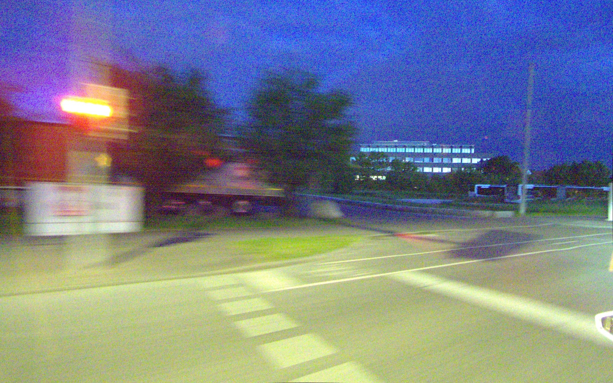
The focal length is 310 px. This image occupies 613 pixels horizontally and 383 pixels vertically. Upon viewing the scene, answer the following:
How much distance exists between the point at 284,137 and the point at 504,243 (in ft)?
28.9

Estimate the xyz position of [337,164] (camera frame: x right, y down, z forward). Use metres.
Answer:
(1.42, -1.38, 15.29)

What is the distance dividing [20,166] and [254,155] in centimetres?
927

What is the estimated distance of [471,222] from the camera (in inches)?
661

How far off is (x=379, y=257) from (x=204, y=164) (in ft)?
22.7

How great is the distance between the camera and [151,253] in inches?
306

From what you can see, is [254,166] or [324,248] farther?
[254,166]

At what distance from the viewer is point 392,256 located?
8293 mm

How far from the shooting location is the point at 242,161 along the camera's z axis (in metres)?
14.2

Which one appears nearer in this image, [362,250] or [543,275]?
[543,275]

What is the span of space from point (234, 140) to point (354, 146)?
5.45 metres

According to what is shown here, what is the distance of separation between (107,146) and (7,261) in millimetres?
3794

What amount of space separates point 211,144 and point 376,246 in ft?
22.0

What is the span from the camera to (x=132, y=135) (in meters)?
10.2

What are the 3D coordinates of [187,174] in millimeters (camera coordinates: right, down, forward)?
(-4796, -735, 12478)

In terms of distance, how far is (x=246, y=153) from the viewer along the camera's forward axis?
14890mm

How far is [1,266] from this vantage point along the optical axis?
6503mm

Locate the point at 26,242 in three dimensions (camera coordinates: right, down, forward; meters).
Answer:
(-7.80, 1.28, 8.69)

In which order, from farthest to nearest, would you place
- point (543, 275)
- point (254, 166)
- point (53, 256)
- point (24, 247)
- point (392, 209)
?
point (392, 209) > point (254, 166) > point (24, 247) > point (53, 256) > point (543, 275)

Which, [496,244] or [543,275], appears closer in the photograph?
[543,275]

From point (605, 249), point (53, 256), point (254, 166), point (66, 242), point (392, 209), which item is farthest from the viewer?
point (392, 209)

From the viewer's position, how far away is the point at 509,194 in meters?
47.5

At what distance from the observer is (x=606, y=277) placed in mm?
6213
